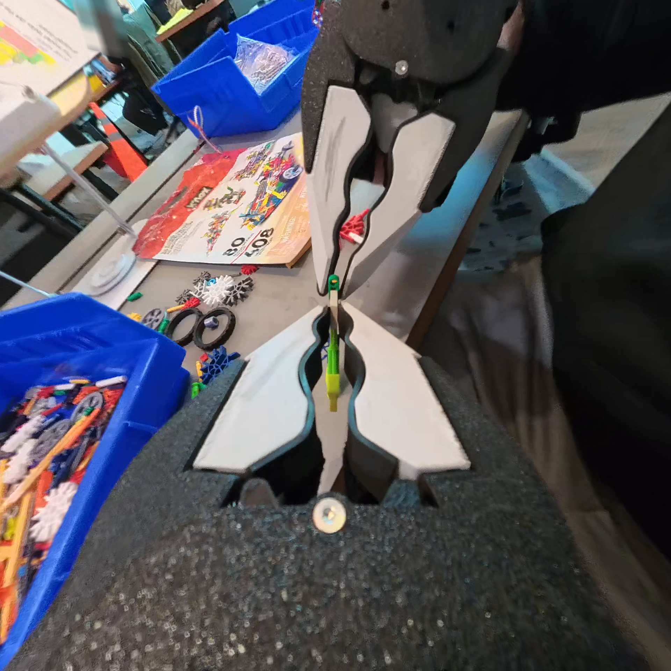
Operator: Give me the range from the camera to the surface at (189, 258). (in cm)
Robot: 34.7 centimetres
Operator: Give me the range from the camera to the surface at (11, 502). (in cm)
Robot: 23.0 centimetres
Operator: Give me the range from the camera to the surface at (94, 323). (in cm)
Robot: 19.7 centimetres
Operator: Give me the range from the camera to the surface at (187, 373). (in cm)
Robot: 24.4 centimetres
